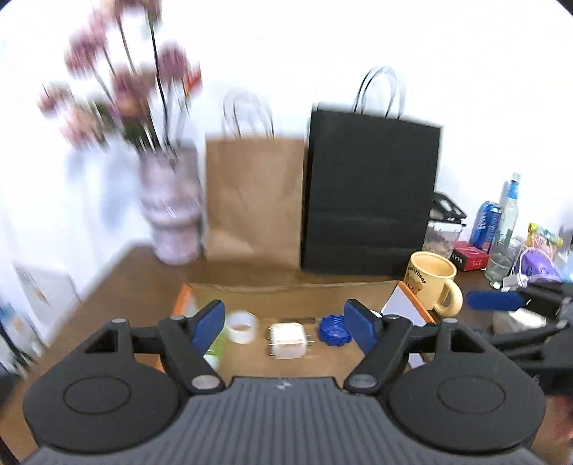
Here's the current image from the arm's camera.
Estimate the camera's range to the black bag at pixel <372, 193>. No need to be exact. 484 millimeters
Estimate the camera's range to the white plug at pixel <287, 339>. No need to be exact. 334 millimeters
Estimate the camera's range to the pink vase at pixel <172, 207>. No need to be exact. 487 millimeters
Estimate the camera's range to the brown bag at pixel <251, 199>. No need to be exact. 536 millimeters
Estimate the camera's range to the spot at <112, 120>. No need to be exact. 405 millimeters
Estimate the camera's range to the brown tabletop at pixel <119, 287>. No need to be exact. 454 millimeters
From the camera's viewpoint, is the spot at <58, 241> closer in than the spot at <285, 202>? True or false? False
